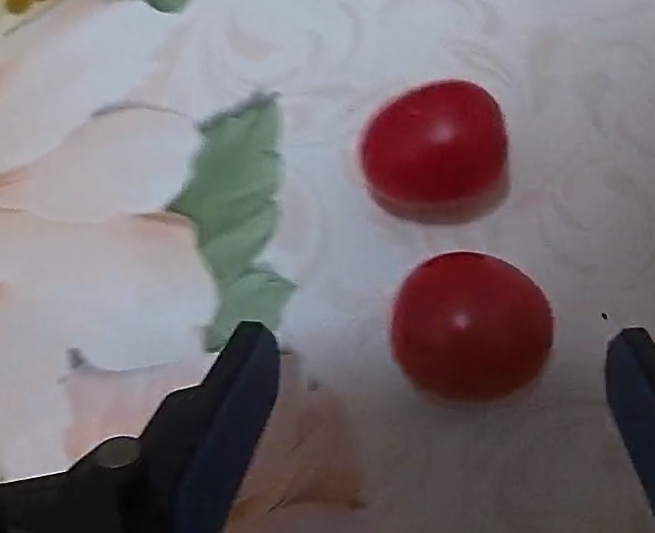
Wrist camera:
### Distance between the point at x=457, y=287 and the point at x=184, y=34 please
A: 8.7cm
B: 17.5cm
C: 12.4cm
C

### Distance between the point at x=317, y=258 and the point at x=201, y=149 please
A: 2.7cm
B: 4.7cm
C: 8.3cm
B

### Distance between the point at x=493, y=31 and the point at x=200, y=312 please
A: 11.2cm
B: 21.9cm
A

### Can you tell how far the point at x=201, y=149 is from the camera?
A: 25.7cm
B: 16.5cm
B

### Next: the point at x=317, y=258 or the point at x=457, y=287, which is closer to the camera?
A: the point at x=457, y=287
B: the point at x=317, y=258
A

